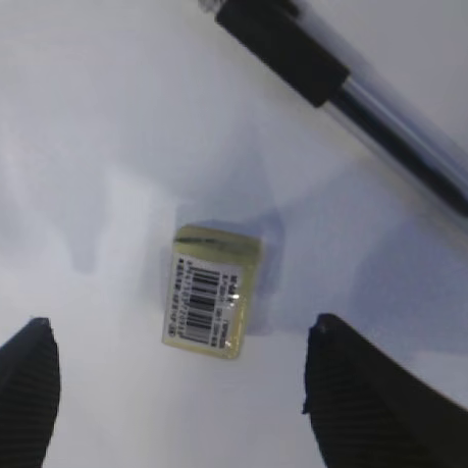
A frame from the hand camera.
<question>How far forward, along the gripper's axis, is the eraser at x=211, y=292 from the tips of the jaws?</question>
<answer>About 0.4 in</answer>
